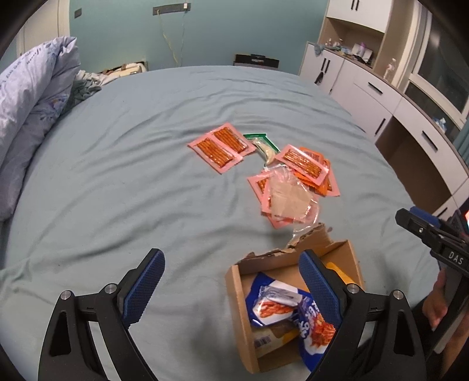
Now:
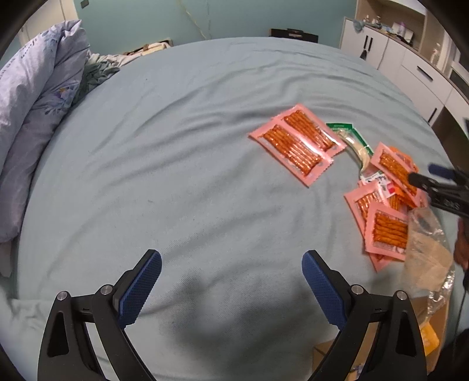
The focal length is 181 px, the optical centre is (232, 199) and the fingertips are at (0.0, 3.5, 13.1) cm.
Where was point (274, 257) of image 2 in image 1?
[192, 211]
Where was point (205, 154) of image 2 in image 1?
[158, 156]
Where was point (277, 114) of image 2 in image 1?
[210, 130]
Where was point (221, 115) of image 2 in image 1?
[172, 132]
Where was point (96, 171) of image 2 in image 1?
[85, 166]
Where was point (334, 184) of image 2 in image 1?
[241, 172]
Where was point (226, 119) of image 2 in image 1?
[174, 134]
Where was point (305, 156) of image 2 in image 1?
[222, 156]
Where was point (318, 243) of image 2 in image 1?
[223, 205]
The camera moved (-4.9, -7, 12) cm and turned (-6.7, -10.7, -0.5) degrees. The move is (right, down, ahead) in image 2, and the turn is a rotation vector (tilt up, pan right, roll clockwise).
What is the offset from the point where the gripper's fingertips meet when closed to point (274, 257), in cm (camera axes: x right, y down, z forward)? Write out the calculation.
Match in image 1: (192, 211)
Lens distortion: small
Without the rotation = (192, 211) rotated by (6.7, 10.7, 0.5) degrees = (226, 190)
Parallax in y = 190 - 257 = -67 px
Pixels from centre = 190 - 199 = -9 px
Depth = (focal length × move down - pixels from centre × move ahead) / parallax = (181 × (-7) - (-9) × 12) / (-67) = (-1267 - (-108)) / (-67) = -1159 / (-67) = 17.3 cm
Right of the camera ≈ 4.2 cm
Down from the camera ≈ 5.8 cm
From the fingertips = (right, down, depth) - fingertips = (4.2, 5.8, 17.3) - (0.0, 3.5, 13.1) = (4.2, 2.3, 4.2) cm
Would the fingertips close on that exact spot? no
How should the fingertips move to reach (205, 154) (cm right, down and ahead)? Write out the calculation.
Match in image 1: (158, 156)
Lens distortion: too large to triangulate
Depth by eye ≈ 22.5 cm
Right of the camera ≈ -3.4 cm
Down from the camera ≈ -5.8 cm
From the fingertips = (right, down, depth) - fingertips = (-3.4, -5.8, 22.5) - (0.0, 3.5, 13.1) = (-3.4, -9.3, 9.4) cm
Would the fingertips close on that exact spot? no
